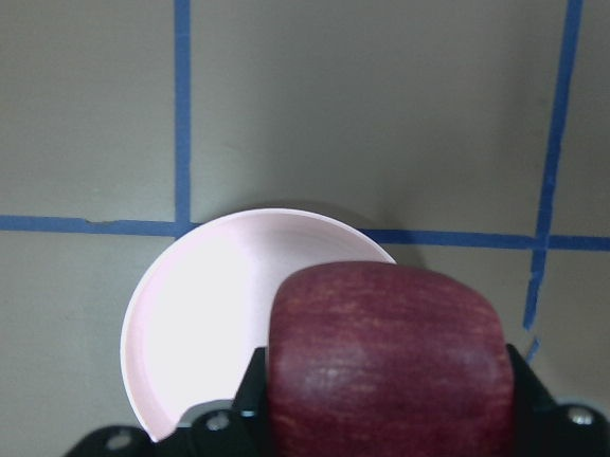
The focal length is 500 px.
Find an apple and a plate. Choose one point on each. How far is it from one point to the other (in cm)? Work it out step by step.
Apple: at (392, 375), depth: about 11.4 cm
Plate: at (198, 309), depth: about 33.1 cm
Offset in the image plane: about 11.0 cm
Depth offset = 33.1 - 11.4 = 21.7 cm
Straight-line distance = sqrt(offset in the image plane^2 + depth offset^2) = sqrt(11.0^2 + 21.7^2) = 24.3 cm
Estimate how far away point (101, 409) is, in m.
0.349
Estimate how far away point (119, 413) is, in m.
0.350
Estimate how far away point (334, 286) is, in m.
0.129
